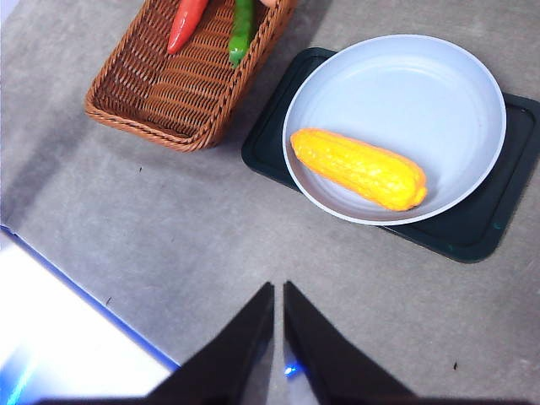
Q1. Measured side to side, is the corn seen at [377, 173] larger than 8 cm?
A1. No.

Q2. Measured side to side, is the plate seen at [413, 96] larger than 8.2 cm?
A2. Yes.

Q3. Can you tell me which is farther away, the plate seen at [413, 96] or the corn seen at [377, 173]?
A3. plate

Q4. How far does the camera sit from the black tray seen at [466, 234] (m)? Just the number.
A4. 0.323

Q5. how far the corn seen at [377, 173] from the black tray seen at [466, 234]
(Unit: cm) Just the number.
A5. 9.1

